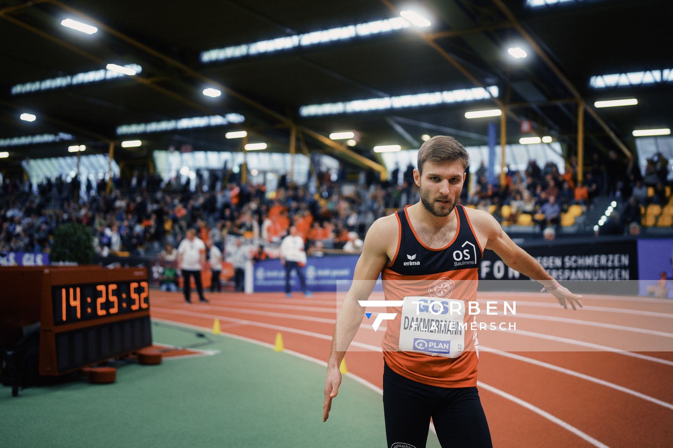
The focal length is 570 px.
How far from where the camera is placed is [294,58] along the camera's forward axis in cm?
2044

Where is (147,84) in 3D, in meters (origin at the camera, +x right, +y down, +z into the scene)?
(-8.12, -5.97, 24.55)

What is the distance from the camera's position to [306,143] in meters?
33.5

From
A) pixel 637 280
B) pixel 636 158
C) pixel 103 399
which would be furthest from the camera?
pixel 636 158

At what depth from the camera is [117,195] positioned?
30516 millimetres

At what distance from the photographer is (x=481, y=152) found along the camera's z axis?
132 ft

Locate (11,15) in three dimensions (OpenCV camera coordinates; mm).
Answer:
(-10274, -6585, 18109)

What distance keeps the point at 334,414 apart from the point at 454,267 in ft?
11.1

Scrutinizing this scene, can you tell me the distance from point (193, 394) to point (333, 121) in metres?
23.1

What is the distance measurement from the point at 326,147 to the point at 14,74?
16082mm

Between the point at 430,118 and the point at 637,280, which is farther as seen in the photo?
the point at 430,118

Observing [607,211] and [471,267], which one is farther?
[607,211]

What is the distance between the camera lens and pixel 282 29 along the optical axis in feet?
62.3

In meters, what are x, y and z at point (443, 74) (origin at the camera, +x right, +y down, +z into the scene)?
(4.10, -5.73, 21.95)

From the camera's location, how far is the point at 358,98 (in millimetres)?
25844

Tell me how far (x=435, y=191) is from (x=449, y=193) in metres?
0.06

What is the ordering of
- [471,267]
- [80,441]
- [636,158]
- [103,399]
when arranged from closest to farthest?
[471,267] < [80,441] < [103,399] < [636,158]

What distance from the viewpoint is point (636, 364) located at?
7012 millimetres

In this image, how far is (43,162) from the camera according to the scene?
48.6 meters

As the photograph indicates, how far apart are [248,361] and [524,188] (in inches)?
539

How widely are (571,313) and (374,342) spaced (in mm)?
3323

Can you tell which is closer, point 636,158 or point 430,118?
point 636,158

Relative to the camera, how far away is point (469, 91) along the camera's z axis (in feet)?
77.5
